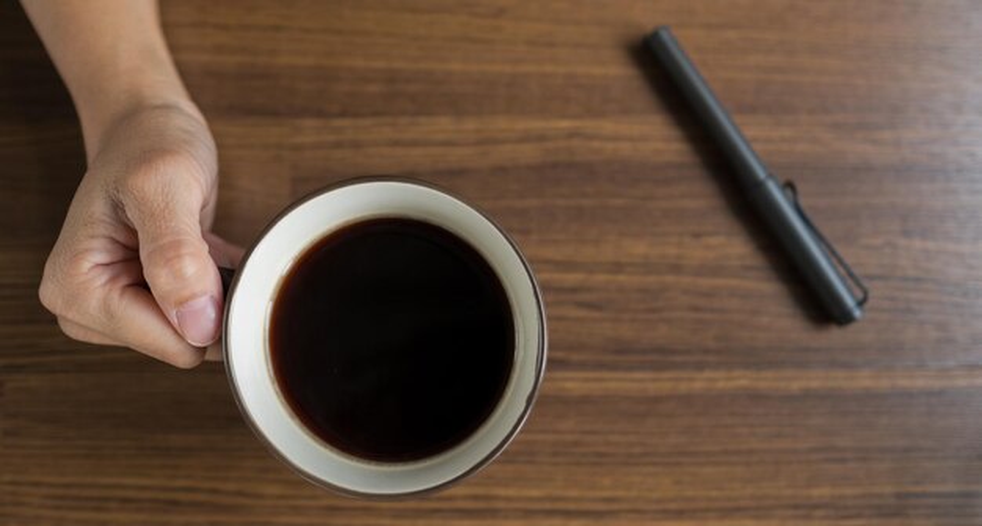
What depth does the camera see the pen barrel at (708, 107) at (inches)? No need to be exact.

16in

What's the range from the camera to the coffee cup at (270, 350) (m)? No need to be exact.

0.36m

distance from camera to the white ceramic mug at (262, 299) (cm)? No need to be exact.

36cm

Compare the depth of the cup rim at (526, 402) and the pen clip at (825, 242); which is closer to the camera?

The cup rim

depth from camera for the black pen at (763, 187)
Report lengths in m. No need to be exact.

0.41m

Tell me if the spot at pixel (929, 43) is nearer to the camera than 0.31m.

No

